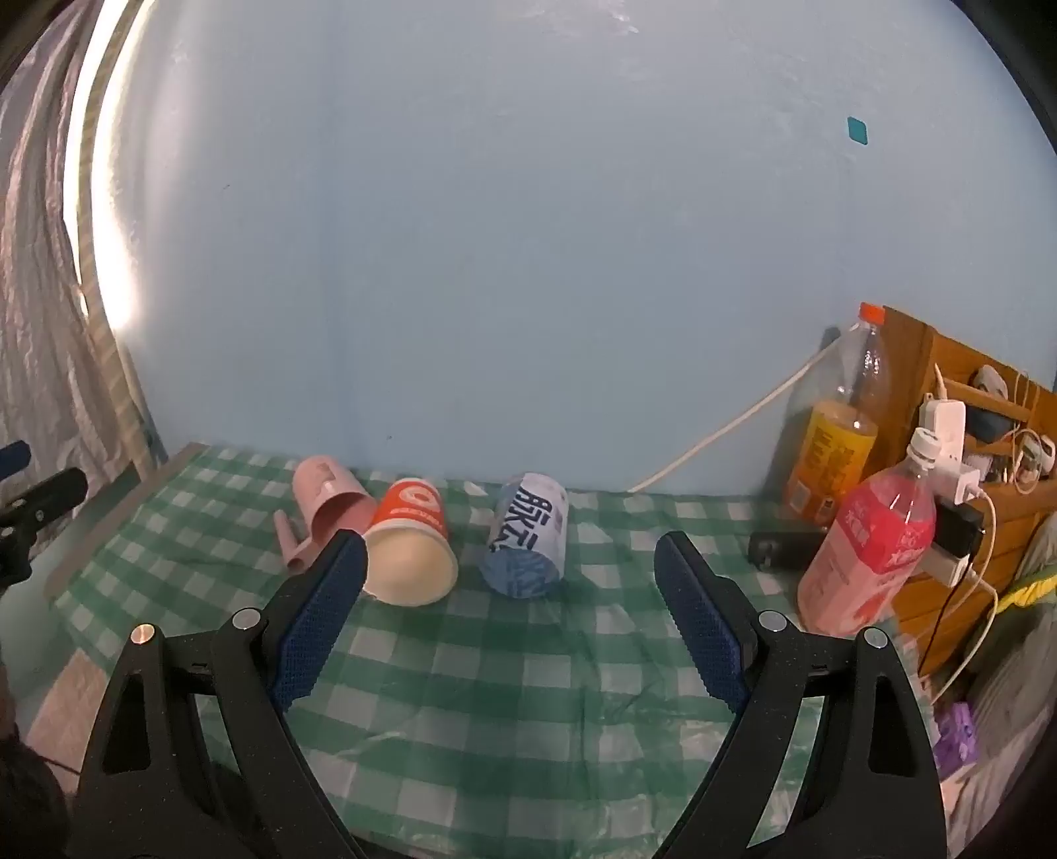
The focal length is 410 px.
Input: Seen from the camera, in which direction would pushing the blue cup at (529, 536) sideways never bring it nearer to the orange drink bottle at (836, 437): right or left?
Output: left
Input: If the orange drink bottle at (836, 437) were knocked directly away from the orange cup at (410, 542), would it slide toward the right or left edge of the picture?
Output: right
